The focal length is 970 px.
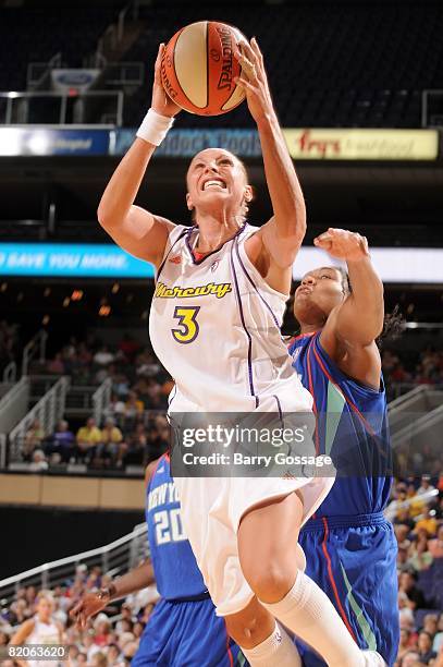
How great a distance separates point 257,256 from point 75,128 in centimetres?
1324

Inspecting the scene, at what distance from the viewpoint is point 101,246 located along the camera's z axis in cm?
1588

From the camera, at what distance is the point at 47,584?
38.7ft

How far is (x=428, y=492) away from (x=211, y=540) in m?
6.89

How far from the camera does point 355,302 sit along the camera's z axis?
137 inches

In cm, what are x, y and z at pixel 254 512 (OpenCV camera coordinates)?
(10, 55, 297)

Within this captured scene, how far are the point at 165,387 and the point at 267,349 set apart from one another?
11.7m

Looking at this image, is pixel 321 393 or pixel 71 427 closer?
pixel 321 393

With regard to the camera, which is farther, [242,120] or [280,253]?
[242,120]

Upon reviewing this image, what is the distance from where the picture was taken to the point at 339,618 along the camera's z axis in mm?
3117

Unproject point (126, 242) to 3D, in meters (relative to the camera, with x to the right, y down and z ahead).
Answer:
(-0.33, -0.32, 3.41)

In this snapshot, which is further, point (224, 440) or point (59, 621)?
point (59, 621)

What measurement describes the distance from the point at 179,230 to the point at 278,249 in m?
0.54

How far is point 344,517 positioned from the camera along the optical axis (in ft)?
12.0

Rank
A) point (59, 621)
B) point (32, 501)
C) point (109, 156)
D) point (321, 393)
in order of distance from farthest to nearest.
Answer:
point (109, 156) > point (32, 501) > point (59, 621) > point (321, 393)

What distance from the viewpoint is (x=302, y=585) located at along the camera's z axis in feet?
9.73

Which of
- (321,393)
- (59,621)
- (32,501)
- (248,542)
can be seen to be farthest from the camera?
(32,501)

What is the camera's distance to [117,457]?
13289mm

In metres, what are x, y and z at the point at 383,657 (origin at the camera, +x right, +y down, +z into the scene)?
(0.60, 1.20, 3.59)

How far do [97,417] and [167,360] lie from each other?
37.6 feet

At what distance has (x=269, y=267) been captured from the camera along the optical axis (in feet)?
10.5

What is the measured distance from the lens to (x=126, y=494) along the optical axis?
12922mm

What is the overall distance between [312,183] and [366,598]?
43.7 ft
